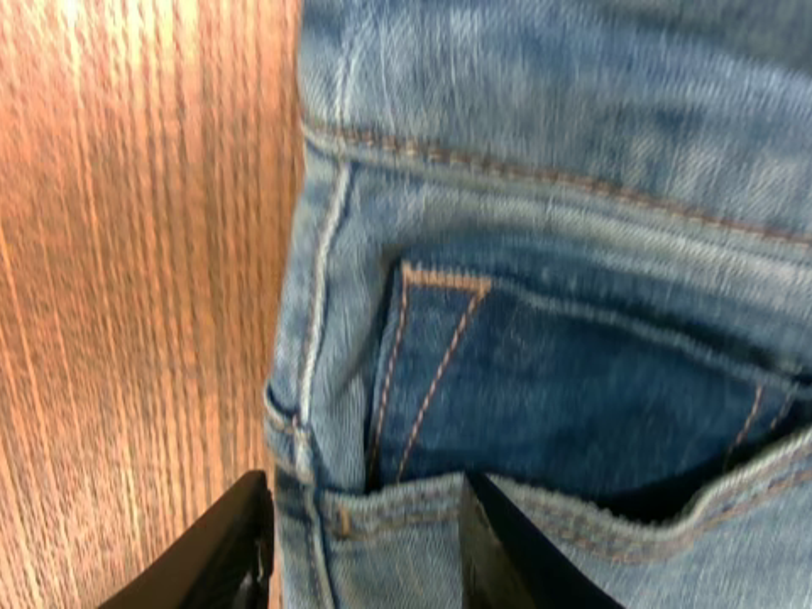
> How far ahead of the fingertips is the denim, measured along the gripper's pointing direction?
1.4 cm
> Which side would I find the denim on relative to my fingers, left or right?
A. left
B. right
B
